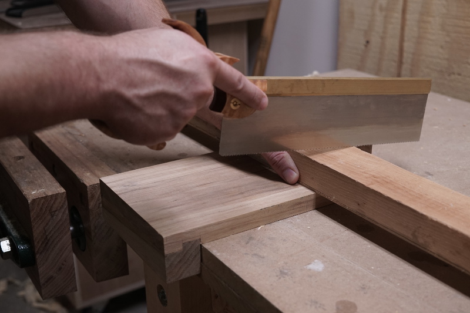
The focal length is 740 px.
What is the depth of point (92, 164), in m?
0.984
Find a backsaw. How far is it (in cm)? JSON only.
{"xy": [324, 114], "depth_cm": 88.4}
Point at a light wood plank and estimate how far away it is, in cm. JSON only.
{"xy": [197, 205], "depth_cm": 82.4}
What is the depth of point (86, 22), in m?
1.042
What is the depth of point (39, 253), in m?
0.903
